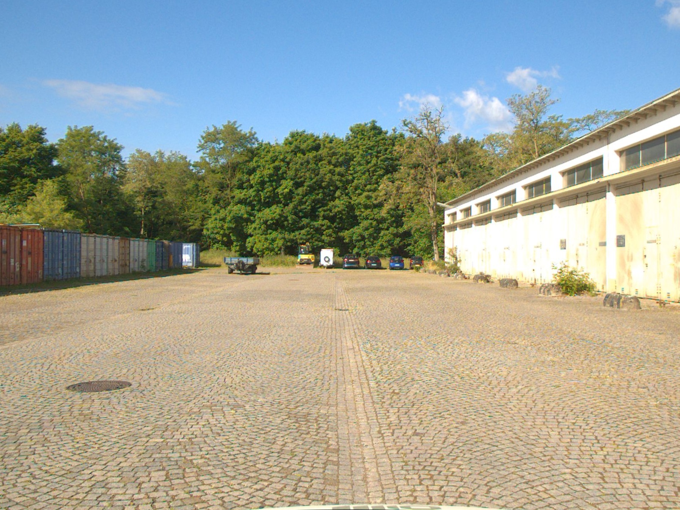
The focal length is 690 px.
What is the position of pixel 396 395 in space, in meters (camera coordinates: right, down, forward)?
(0.64, 1.52, 7.75)

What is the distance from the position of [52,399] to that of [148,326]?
834 centimetres

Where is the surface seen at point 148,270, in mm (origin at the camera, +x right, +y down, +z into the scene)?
(-14834, 1101, 53347)

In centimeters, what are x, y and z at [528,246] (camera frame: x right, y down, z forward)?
(965, -40, 3490)

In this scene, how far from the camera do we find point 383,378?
8786 mm

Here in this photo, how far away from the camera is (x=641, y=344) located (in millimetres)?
10976

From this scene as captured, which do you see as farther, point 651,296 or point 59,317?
point 651,296

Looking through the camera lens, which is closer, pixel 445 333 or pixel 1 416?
pixel 1 416

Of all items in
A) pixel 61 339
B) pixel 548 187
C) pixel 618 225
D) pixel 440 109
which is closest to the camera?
pixel 61 339

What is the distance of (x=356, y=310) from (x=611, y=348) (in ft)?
35.2

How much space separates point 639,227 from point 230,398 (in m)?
18.5

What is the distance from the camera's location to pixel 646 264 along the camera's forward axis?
21749 mm

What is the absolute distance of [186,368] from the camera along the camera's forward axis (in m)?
9.46

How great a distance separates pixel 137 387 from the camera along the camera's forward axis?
8.10 m

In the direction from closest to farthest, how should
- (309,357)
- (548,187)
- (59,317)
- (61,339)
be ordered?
(309,357) < (61,339) < (59,317) < (548,187)

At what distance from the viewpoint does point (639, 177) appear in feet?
72.8

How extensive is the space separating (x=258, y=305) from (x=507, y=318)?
8.90 metres

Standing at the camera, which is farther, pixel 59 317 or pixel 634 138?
pixel 634 138

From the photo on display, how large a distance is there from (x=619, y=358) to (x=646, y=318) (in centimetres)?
588

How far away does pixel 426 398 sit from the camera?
7475 millimetres

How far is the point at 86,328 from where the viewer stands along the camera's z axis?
15.7 metres

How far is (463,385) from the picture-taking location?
8152 mm

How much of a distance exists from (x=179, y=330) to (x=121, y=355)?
3.72 metres
